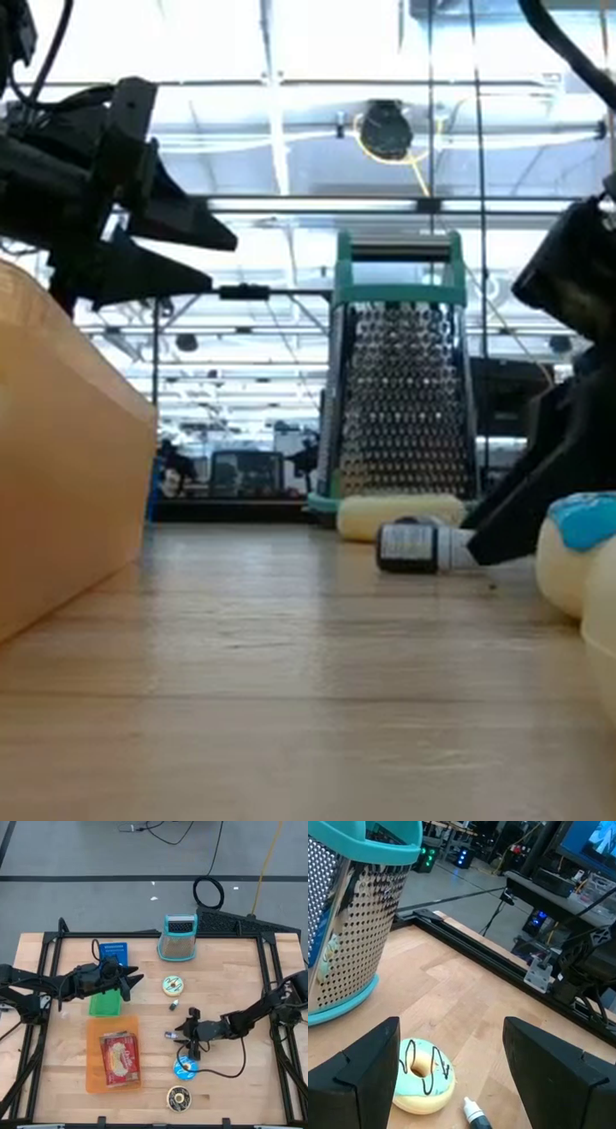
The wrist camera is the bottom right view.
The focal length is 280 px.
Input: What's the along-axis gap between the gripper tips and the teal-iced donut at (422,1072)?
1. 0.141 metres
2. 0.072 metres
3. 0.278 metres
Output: 1
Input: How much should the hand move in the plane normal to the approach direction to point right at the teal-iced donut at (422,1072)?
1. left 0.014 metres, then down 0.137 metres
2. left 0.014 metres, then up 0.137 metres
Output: 1
